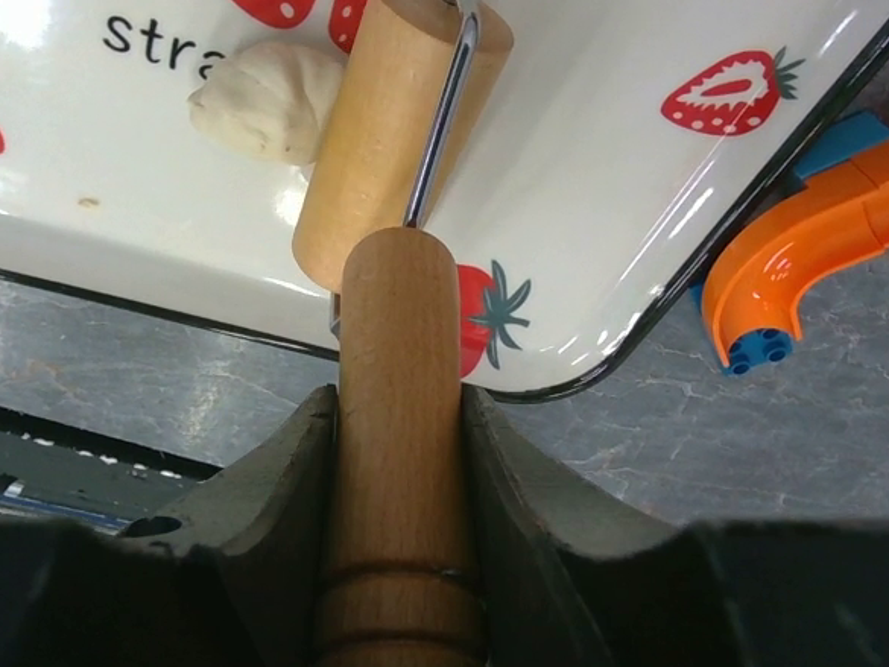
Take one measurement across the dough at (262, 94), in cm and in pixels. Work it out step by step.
Physical size ~ 3.6 cm
Opposite edges: (243, 153), (280, 43)
Size in pixels = sqrt((280 - 243)**2 + (153 - 43)**2) = 116 px
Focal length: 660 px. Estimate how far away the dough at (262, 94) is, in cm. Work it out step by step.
Distance = focal length * physical size / size in pixels = 660 * 3.6 / 116 = 20.5 cm
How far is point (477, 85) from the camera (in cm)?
17.8
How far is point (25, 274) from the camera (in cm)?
25.4
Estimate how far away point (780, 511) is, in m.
0.43
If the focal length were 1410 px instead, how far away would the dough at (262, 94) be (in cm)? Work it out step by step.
Distance = focal length * physical size / size in pixels = 1410 * 3.6 / 116 = 43.8 cm
